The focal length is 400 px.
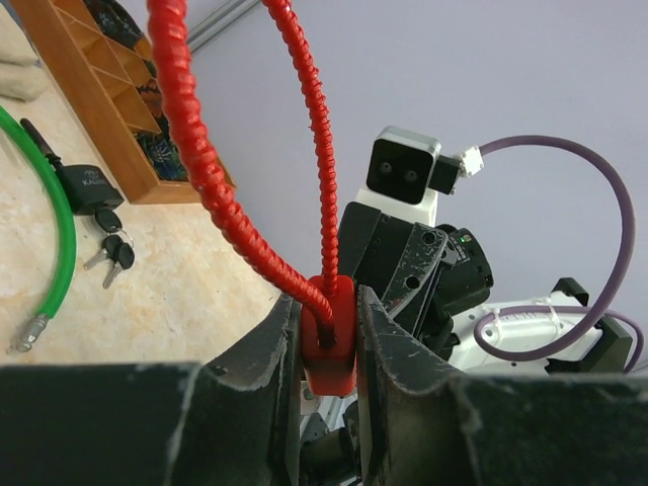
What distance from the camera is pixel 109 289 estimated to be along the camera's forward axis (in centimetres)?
39.3

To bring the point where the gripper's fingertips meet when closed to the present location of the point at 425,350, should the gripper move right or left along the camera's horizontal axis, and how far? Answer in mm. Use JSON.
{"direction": "right", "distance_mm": 20}

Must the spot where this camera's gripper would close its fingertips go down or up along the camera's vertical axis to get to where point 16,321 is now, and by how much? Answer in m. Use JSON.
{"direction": "down", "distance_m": 0.039}

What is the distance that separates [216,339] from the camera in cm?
51.2

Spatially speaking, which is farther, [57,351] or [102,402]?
[57,351]

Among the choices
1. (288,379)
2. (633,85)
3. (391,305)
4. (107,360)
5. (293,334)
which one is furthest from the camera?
(633,85)

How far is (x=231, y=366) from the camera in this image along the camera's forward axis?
0.078 metres

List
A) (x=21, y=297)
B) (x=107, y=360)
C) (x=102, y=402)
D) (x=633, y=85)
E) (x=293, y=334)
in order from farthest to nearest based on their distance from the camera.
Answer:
(x=633, y=85)
(x=107, y=360)
(x=21, y=297)
(x=293, y=334)
(x=102, y=402)

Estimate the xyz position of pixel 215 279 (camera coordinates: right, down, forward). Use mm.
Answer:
(-170, 54, 589)

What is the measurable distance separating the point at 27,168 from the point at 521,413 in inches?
18.60

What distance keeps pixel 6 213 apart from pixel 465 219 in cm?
69.6

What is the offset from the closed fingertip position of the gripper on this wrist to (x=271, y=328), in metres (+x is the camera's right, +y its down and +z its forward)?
(-0.015, 0.002, -0.049)

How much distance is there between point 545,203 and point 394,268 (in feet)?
2.084

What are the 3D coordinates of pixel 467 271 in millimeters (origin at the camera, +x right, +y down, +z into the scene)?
(110, 22, 314)

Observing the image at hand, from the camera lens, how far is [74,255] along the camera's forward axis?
361 millimetres

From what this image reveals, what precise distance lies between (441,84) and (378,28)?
0.553 ft

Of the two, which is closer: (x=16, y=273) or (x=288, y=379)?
(x=288, y=379)

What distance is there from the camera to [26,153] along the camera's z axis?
15.07 inches

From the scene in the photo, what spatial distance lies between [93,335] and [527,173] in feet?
2.422

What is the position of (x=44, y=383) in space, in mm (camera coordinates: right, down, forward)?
(-25, 12, 35)

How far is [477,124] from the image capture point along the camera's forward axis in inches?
29.72

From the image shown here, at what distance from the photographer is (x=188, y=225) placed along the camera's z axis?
0.605 meters

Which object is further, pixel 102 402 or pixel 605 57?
pixel 605 57

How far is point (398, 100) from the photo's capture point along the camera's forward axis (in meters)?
0.779

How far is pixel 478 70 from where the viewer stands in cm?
74.7

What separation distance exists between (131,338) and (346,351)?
0.338 metres

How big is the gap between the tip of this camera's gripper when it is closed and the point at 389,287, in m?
0.079
